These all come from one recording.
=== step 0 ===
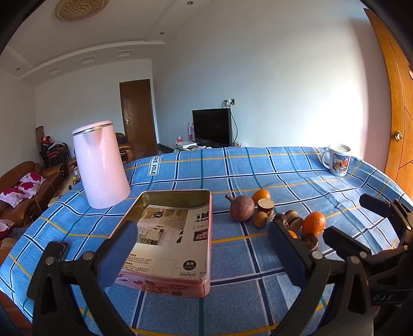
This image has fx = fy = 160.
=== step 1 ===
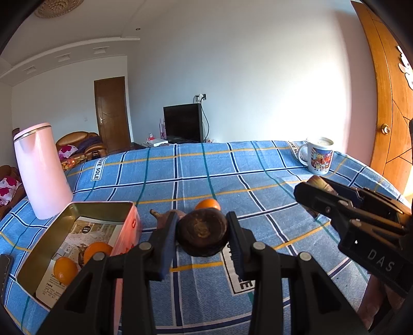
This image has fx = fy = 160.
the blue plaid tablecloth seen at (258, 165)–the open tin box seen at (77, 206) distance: 0.44 metres
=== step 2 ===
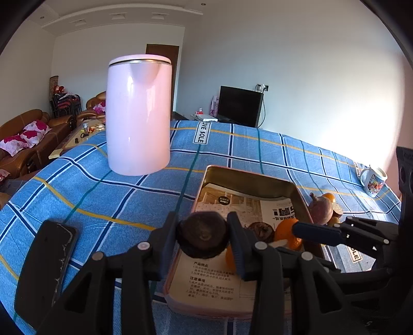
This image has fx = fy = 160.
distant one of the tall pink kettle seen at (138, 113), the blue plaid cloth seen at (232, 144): the blue plaid cloth
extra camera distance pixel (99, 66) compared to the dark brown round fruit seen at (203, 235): 2.40 metres
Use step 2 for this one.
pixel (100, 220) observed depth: 0.17 metres
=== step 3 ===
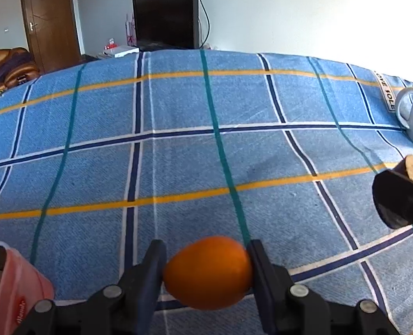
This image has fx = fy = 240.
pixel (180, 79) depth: 0.26 metres
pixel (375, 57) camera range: 0.81 metres
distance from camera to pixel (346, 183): 0.19 metres
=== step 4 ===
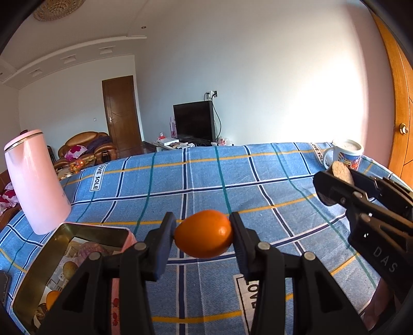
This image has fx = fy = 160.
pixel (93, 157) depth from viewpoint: 2.41 metres
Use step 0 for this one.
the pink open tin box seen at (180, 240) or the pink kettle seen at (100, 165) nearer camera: the pink open tin box
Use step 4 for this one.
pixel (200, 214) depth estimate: 0.10 metres
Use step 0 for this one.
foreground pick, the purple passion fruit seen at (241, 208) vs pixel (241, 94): the purple passion fruit seen at (241, 208)
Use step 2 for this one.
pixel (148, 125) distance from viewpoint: 0.25 metres
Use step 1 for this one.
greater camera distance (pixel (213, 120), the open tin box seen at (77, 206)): pixel (213, 120)
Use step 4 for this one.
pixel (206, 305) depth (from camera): 0.12 metres
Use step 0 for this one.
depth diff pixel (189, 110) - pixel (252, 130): 0.98 metres
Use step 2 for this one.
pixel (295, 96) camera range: 1.21 metres
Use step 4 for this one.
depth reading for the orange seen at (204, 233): 0.09 metres
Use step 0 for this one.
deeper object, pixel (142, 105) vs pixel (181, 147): pixel (142, 105)
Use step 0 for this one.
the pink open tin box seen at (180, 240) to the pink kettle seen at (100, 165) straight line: 0.26 metres
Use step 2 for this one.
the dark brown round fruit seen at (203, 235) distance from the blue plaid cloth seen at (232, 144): 0.33 metres
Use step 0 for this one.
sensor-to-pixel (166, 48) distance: 2.62 metres
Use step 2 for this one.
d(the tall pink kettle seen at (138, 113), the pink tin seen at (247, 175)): 0.20 metres
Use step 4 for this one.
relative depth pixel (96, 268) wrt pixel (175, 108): -1.91 metres
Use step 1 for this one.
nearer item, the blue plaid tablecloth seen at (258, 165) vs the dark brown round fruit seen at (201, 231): the dark brown round fruit
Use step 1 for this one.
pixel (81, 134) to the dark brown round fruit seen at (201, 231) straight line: 4.04 metres
